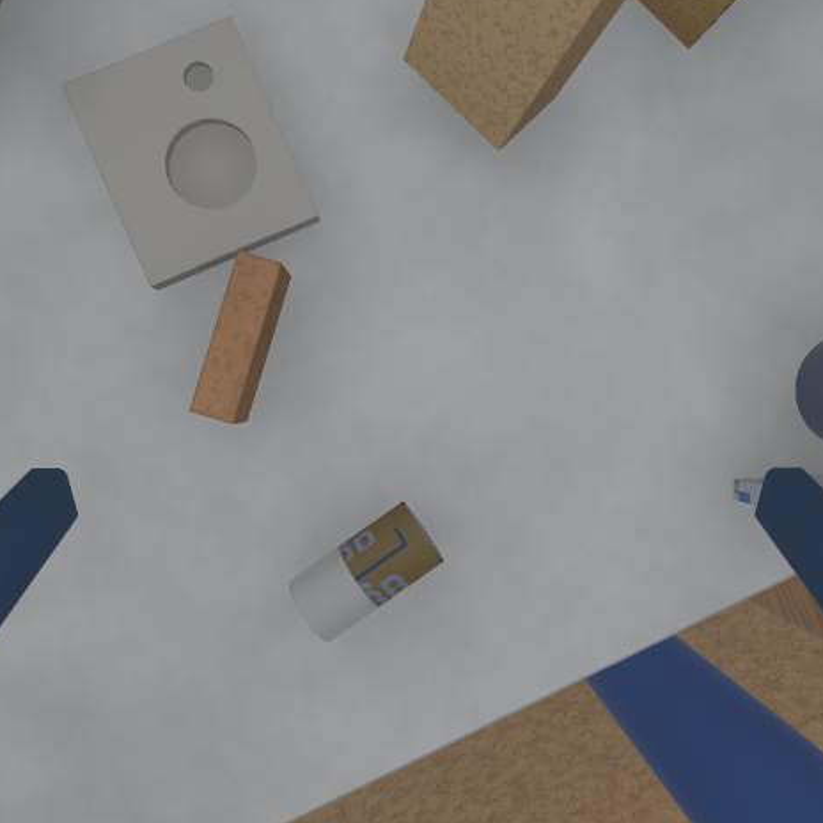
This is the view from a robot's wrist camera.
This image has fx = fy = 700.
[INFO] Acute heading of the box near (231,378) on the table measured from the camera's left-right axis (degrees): 73
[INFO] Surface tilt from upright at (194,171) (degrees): 90
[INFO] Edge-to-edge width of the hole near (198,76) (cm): 1
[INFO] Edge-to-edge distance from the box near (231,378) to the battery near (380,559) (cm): 6
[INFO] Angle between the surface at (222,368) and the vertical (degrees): 90
